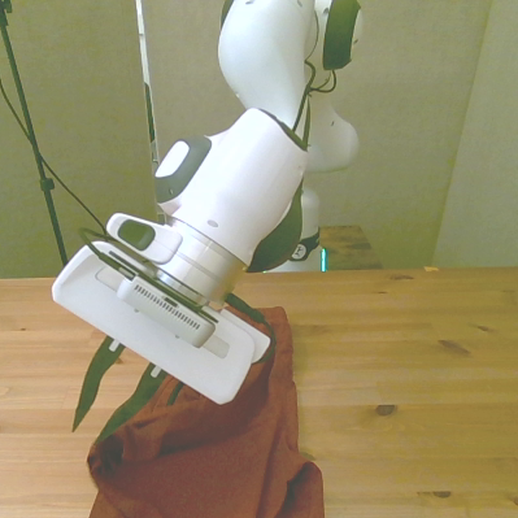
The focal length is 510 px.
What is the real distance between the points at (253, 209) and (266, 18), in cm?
29.6
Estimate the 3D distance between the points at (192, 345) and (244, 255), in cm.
10.0
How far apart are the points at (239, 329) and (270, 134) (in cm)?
18.2
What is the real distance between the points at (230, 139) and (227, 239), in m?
0.09
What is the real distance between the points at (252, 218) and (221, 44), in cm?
30.7
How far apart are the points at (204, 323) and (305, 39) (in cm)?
40.9
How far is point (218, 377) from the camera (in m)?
0.49
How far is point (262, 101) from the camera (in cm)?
64.2
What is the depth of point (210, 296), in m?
0.48
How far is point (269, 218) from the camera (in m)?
0.48
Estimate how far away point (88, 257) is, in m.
0.47
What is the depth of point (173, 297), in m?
0.47
